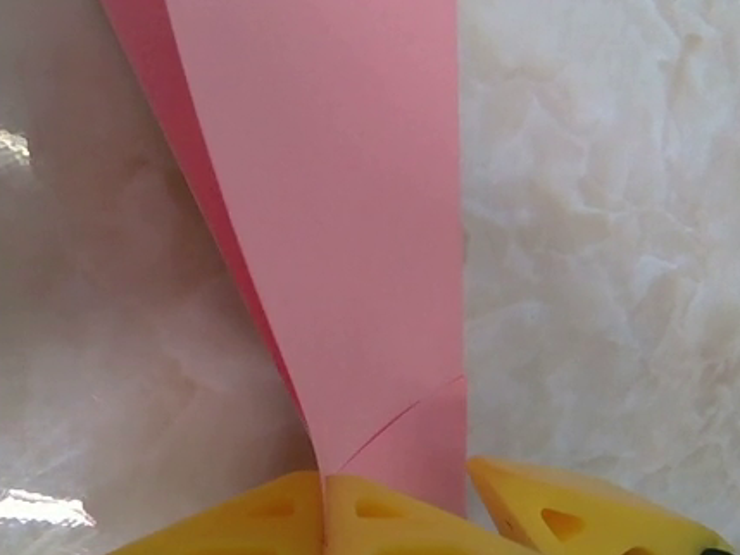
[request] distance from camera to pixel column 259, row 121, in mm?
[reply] 119 millimeters
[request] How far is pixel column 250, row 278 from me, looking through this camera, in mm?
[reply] 125 millimeters
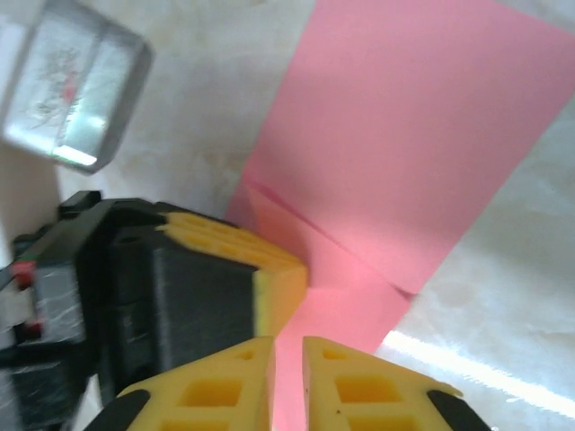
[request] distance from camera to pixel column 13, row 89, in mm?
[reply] 84 millimeters
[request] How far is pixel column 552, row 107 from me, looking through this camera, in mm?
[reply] 104 millimeters
